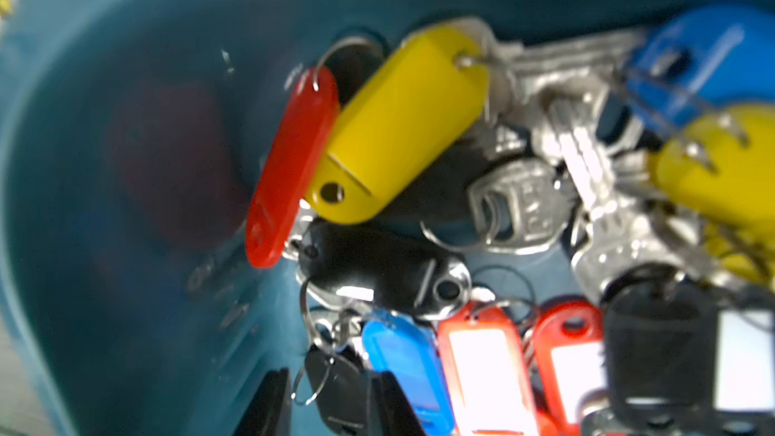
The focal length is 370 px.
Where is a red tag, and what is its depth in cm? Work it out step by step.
Position in the image: (508, 434)
Opposite edges: (452, 404), (528, 374)
Size in pixels = √((528 - 452)² + (404 - 374)²) = 82 px
Real size ≈ 2.4 cm
Distance from the camera = focal length × real size / size in pixels = 370 × 2.4 / 82 = 10.8 cm
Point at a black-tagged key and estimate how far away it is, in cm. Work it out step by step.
Position in the image: (364, 263)
Opposite edges: (301, 247), (469, 293)
Size in pixels = √((469 - 301)² + (293 - 247)²) = 174 px
Real size ≈ 4.8 cm
Distance from the camera = focal length × real size / size in pixels = 370 × 4.8 / 174 = 10.2 cm
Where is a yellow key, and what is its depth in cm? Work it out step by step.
Position in the image: (420, 102)
Opposite edges: (312, 205), (478, 44)
Size in pixels = √((478 - 312)² + (205 - 44)²) = 231 px
Real size ≈ 4.6 cm
Distance from the camera = focal length × real size / size in pixels = 370 × 4.6 / 231 = 7.4 cm
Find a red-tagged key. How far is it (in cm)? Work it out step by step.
Position in the image: (313, 107)
Opposite edges: (252, 264), (328, 70)
Size in pixels = √((328 - 252)² + (264 - 70)²) = 208 px
Real size ≈ 4.6 cm
Distance from the camera = focal length × real size / size in pixels = 370 × 4.6 / 208 = 8.2 cm
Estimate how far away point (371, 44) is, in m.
0.08
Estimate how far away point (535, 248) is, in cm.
9.4
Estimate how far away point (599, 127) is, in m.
0.08
